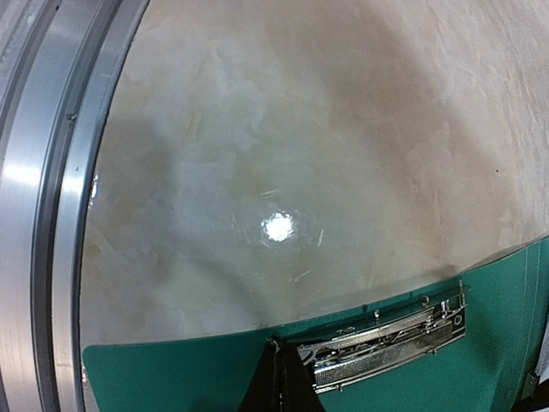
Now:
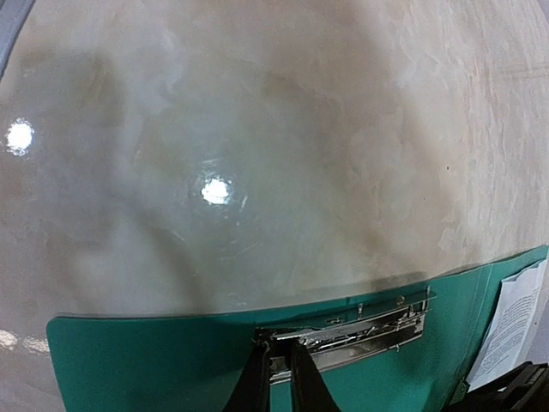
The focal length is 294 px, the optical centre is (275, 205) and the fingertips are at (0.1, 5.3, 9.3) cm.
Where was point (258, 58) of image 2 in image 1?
[322, 95]
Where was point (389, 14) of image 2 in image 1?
[422, 37]
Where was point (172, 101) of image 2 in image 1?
[258, 138]
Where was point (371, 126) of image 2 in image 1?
[424, 142]
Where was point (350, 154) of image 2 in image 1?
[409, 168]
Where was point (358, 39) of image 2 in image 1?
[401, 66]
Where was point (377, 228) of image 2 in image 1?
[440, 232]
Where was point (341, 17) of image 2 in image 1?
[384, 49]
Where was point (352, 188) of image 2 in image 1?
[415, 198]
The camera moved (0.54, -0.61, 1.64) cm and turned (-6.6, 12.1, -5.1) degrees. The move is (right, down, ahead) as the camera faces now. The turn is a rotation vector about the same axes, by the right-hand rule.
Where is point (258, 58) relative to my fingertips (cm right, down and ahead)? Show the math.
In image 1: (322, 95)
Lens distortion: too large to triangulate
Depth ≈ 8.4 cm
Right of the camera ≈ -0.5 cm
Down from the camera ≈ -4.6 cm
Offset = (right, down, depth) - fingertips = (-0.5, -4.6, 8.4) - (0.1, 5.3, 9.3) = (-0.6, -9.9, -0.9) cm
Would closing now pinch that exact spot? no
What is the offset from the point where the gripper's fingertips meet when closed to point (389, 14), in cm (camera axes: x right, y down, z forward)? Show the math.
In image 1: (422, 37)
Lens distortion: too large to triangulate
Depth ≈ 10.6 cm
Right of the camera ≈ 5.1 cm
Down from the camera ≈ -8.6 cm
Offset = (right, down, depth) - fingertips = (5.1, -8.6, 10.6) - (0.1, 5.3, 9.3) = (5.0, -13.9, 1.3) cm
Would closing now pinch that exact spot? no
